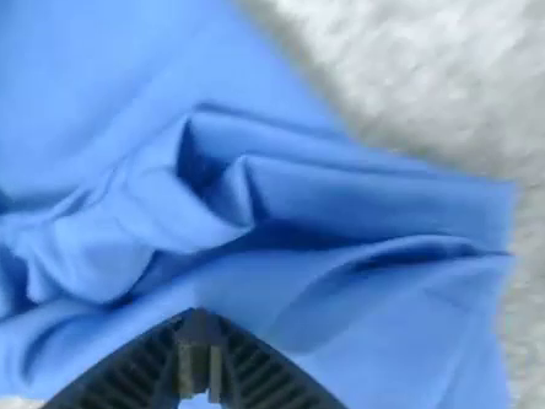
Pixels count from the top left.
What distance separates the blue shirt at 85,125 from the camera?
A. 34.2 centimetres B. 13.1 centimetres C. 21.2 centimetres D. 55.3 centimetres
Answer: B. 13.1 centimetres
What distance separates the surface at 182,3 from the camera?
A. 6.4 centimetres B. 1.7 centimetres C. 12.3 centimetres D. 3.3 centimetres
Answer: C. 12.3 centimetres
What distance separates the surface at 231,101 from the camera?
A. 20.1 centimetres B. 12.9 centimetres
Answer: B. 12.9 centimetres
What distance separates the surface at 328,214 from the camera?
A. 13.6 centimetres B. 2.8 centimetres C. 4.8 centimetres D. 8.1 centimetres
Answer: A. 13.6 centimetres
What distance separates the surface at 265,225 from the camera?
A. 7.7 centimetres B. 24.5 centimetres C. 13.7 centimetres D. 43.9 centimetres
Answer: C. 13.7 centimetres
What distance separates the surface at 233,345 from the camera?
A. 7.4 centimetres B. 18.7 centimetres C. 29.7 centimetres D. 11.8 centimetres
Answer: D. 11.8 centimetres
